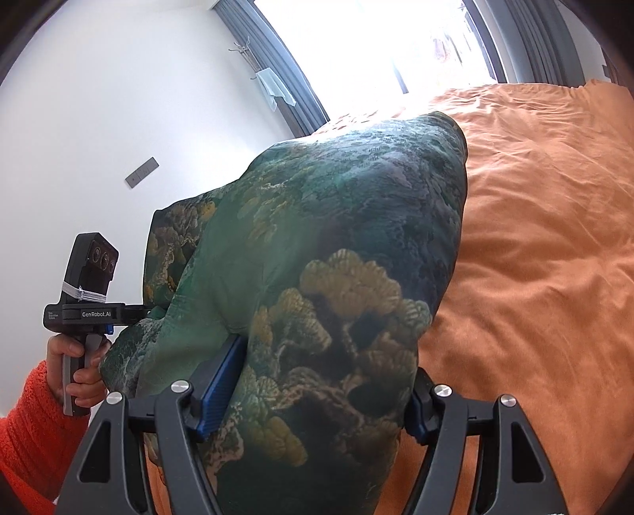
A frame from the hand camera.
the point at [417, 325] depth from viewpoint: 7.8 cm
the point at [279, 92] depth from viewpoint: 180.7 cm
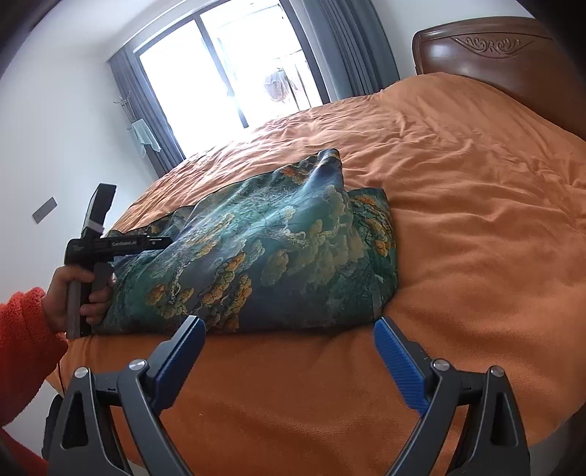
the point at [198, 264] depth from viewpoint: 22.3 cm
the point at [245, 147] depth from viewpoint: 84.5 cm
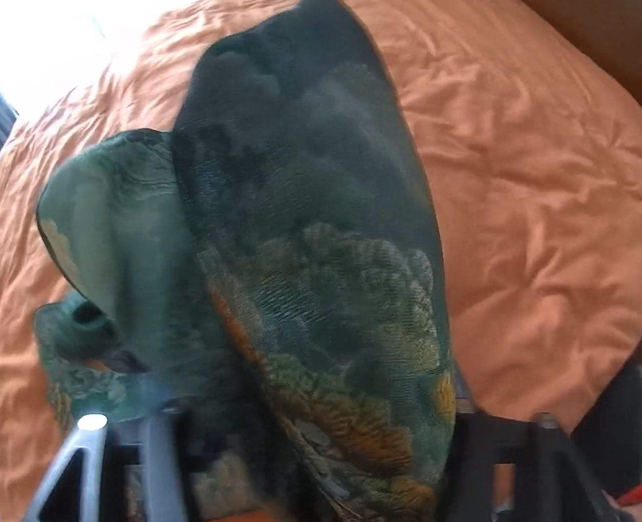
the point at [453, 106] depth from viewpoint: 41.6 cm
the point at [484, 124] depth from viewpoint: 39.5 cm
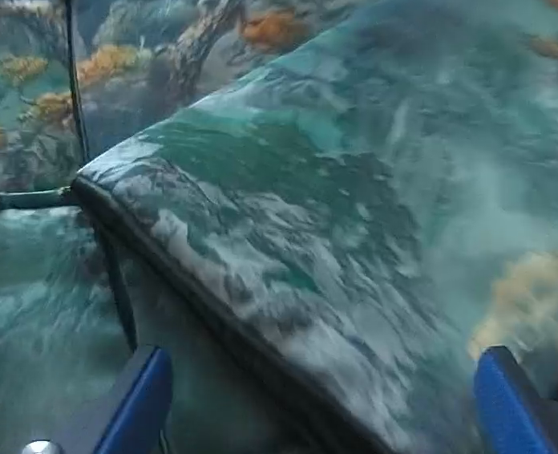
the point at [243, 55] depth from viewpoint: 19.0 cm
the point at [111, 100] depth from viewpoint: 16.8 cm
